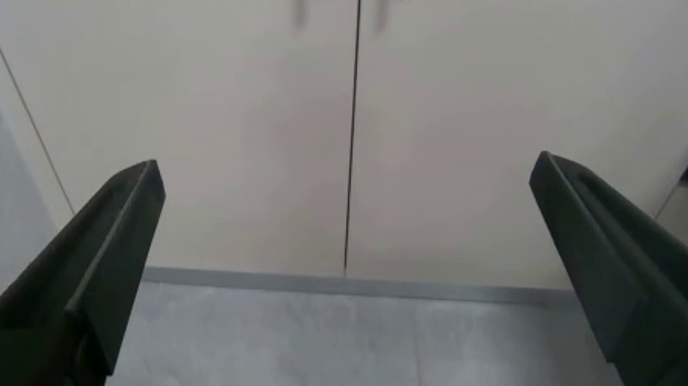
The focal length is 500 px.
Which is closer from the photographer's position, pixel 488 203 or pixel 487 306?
pixel 488 203

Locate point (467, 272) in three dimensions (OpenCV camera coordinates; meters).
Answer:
(0.185, 0.122, 0.775)

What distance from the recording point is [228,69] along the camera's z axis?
538 mm

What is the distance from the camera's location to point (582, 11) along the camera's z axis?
49.3 cm

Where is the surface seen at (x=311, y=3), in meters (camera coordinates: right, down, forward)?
(-0.033, -0.186, 0.488)

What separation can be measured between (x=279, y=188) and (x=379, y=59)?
224 mm

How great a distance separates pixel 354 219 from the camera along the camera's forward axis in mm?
700

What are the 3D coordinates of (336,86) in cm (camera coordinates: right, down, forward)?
(-1.1, -11.7, 55.3)

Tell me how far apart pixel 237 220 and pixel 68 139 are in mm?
244

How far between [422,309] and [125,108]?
23.38 inches

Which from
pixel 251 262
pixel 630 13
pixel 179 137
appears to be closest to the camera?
pixel 630 13

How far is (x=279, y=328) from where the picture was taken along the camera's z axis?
2.767 ft

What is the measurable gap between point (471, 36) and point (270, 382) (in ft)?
1.879

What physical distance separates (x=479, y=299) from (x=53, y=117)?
2.393 feet

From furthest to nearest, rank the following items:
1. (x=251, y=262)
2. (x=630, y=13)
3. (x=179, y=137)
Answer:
(x=251, y=262) > (x=179, y=137) > (x=630, y=13)

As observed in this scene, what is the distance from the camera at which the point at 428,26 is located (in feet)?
1.654

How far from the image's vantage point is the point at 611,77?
0.541 metres

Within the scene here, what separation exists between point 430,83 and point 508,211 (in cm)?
23.2

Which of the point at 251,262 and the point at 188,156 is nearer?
the point at 188,156

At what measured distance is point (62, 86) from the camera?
551 mm

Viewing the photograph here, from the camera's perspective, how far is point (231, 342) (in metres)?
0.815

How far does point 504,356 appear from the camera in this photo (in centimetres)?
82.7
